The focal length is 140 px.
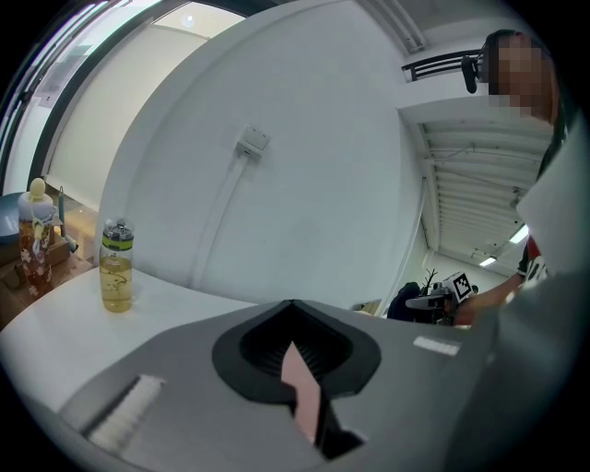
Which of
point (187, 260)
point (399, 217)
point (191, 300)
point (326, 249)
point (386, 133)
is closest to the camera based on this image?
point (191, 300)

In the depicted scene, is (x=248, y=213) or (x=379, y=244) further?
(x=379, y=244)

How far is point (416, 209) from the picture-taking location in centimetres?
123.3

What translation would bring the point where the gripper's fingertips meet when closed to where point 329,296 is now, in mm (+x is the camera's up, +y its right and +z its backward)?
(-301, 192, -618)

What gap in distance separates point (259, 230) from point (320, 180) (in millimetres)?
324

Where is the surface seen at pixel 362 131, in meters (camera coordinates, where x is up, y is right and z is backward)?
(0.571, 0.384, -0.627)

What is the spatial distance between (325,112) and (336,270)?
0.775m

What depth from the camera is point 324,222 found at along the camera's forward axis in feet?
1.987

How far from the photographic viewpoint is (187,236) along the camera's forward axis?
0.357 metres

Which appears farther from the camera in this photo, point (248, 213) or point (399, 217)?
point (399, 217)

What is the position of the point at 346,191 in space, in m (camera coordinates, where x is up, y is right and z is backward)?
(0.205, 0.254, -0.637)

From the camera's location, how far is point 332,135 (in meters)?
0.539

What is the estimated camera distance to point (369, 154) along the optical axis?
67.9 cm

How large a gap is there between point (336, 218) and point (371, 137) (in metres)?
0.563

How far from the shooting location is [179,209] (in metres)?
0.331

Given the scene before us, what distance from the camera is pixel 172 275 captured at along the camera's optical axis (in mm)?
345

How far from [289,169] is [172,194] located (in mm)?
386

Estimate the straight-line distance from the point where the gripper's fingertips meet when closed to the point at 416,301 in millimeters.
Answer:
359

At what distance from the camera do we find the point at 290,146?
46.5 cm

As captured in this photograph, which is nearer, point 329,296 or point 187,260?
point 187,260

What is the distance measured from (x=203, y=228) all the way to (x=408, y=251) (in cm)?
169.0

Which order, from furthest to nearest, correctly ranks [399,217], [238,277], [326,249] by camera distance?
[399,217]
[326,249]
[238,277]

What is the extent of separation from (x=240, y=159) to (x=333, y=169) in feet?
1.294

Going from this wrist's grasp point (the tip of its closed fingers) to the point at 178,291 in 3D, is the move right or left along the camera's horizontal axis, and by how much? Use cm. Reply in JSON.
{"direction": "left", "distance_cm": 32.5}

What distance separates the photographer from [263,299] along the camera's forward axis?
0.527m

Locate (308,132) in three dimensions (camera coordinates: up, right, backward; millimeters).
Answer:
(406, 58, -484)

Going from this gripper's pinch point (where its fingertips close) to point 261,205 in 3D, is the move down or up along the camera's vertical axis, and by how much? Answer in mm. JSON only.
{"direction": "up", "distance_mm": 150}
